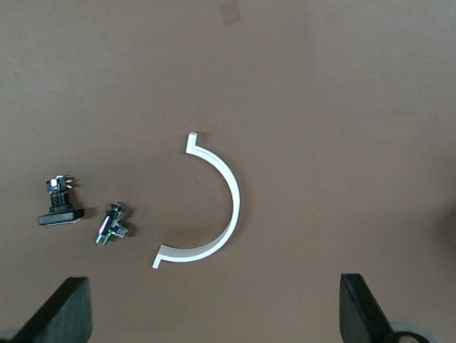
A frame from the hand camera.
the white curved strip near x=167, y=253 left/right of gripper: left
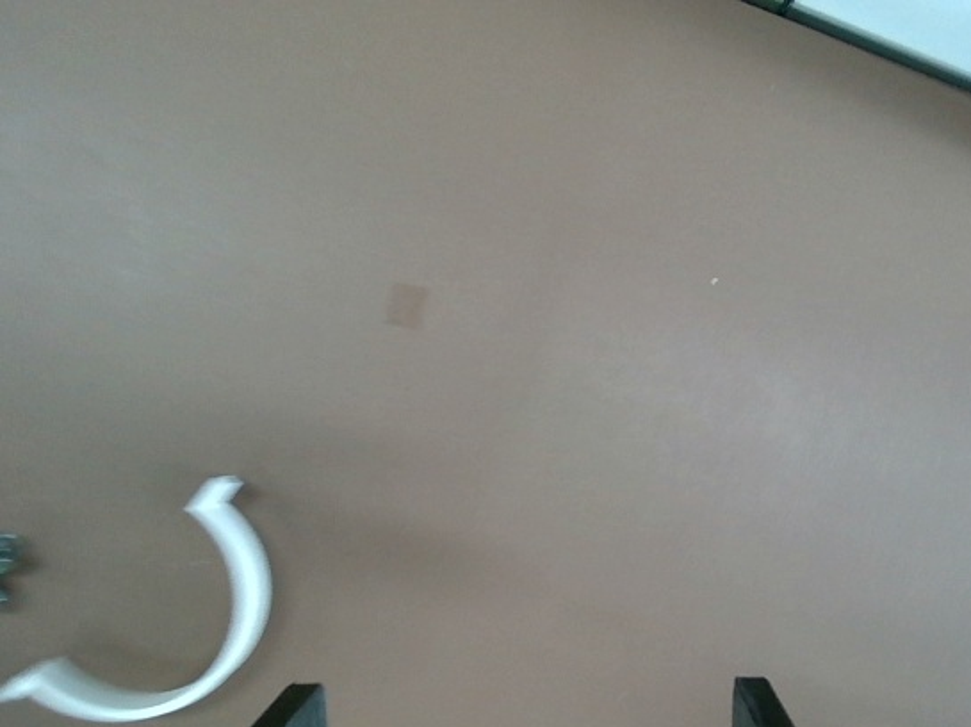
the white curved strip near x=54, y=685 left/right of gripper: left
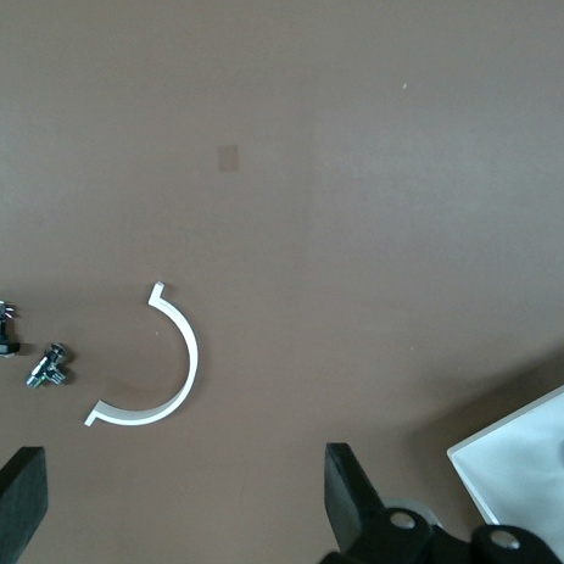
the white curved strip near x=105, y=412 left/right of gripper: left
